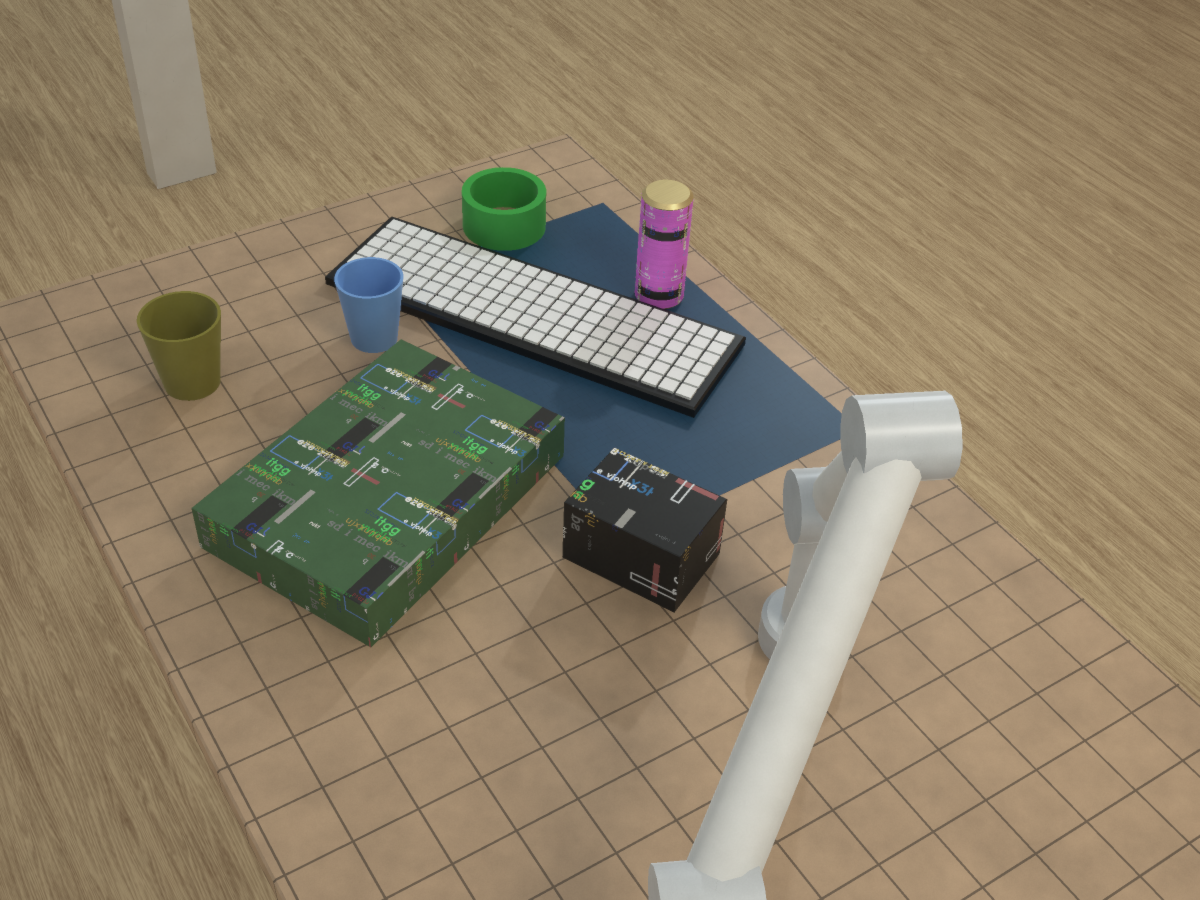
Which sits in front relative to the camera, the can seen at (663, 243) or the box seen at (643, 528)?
the box
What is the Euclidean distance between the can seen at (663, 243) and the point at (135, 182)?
207 centimeters
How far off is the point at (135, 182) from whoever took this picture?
320 centimeters
